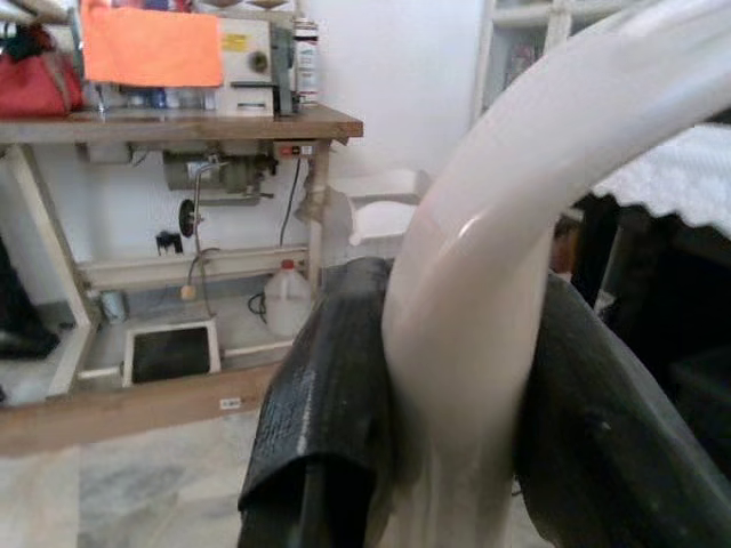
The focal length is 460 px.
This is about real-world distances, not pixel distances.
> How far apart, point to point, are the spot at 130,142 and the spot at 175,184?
29.3 cm
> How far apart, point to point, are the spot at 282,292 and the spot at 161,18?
78.7 cm
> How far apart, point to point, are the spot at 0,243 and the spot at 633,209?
160.3 cm
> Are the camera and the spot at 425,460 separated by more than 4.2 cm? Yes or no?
yes
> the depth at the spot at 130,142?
103.9 cm
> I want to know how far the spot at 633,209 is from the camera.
85.6 cm
